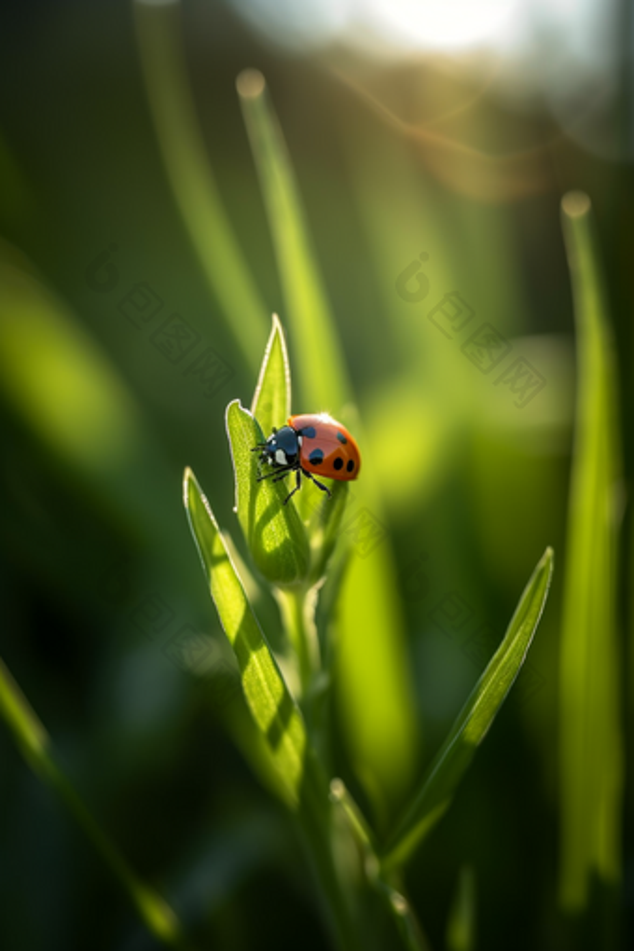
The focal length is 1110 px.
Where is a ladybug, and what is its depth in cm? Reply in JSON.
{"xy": [310, 452], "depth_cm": 7.6}
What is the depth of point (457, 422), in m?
0.099
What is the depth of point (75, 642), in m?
0.098
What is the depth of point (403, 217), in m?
0.110
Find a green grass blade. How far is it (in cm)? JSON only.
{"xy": [332, 390], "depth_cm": 8.6}
